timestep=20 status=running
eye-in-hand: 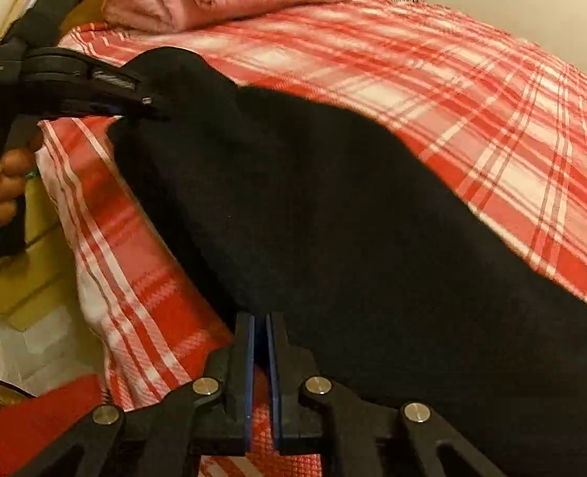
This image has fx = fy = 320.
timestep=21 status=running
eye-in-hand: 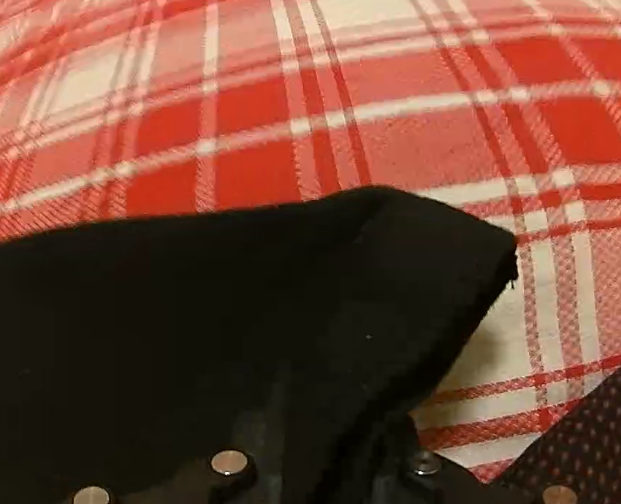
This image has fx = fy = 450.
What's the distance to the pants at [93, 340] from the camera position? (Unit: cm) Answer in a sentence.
I'd say 13.2 centimeters.
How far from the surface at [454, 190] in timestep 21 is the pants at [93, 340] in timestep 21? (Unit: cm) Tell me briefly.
About 12.7 centimeters apart.
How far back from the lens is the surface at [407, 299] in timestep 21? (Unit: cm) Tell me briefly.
Roughly 10.7 centimeters from the viewpoint.
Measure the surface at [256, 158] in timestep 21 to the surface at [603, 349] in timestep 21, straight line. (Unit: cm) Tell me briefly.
approx 13.5 centimeters
